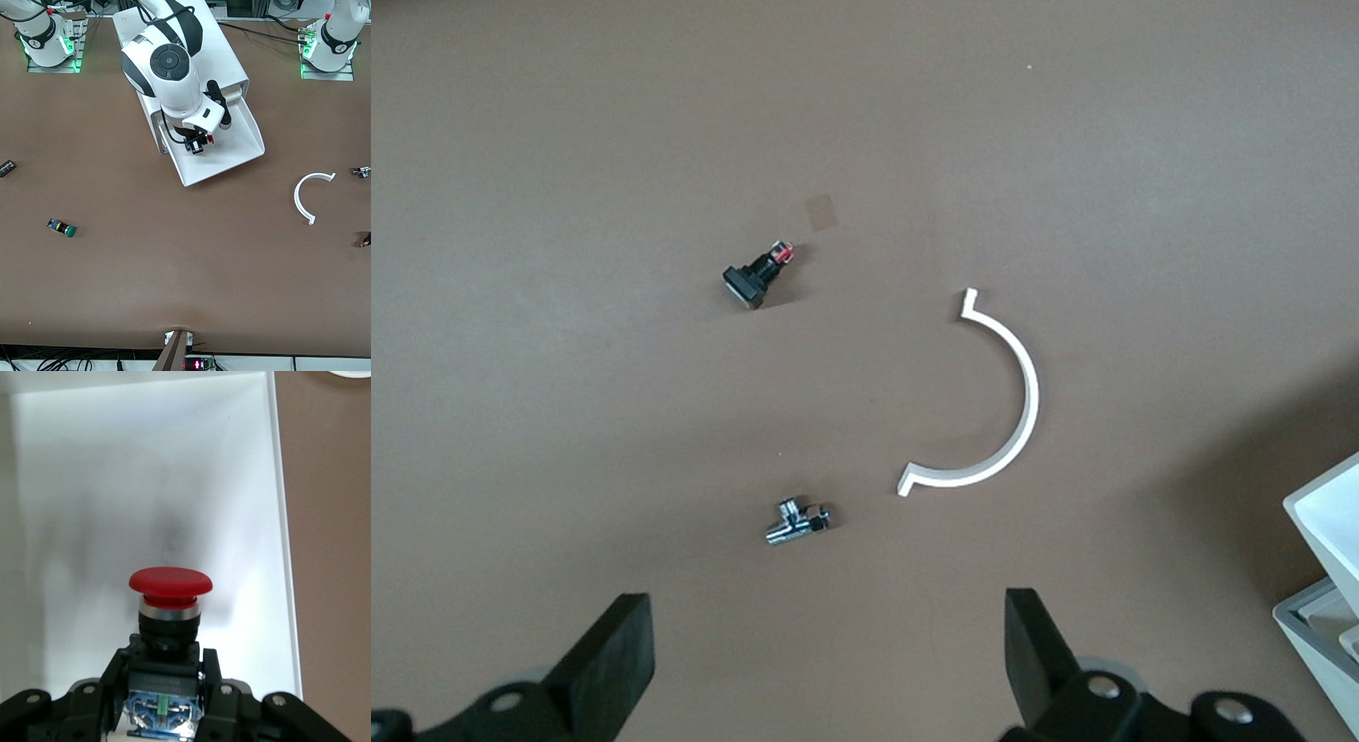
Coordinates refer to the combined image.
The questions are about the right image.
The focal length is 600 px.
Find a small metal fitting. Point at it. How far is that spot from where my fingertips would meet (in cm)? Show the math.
Where the fingertips would meet: pixel (831, 603), depth ≈ 16.4 cm
Small metal fitting: pixel (798, 525), depth ≈ 54.6 cm
Forward = object depth - fingertip depth = 54.6 - 16.4 = 38.2 cm
Right of the fingertips ≈ -5.5 cm
Down from the fingertips ≈ 7.2 cm
Total distance = √(forward² + right² + down²) = √(38.2² + (-5.5)² + 7.2²) = 39.3 cm
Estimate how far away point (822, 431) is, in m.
0.548
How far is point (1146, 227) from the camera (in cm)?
50.9
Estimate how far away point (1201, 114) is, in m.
0.495
